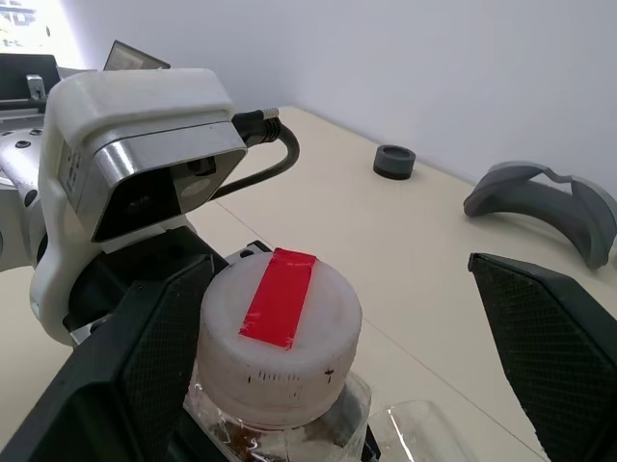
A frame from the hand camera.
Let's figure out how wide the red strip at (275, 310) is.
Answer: 0.012 meters
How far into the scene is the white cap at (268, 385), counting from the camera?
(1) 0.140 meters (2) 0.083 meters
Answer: (2)
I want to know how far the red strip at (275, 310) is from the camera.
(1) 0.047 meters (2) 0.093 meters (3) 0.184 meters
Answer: (2)
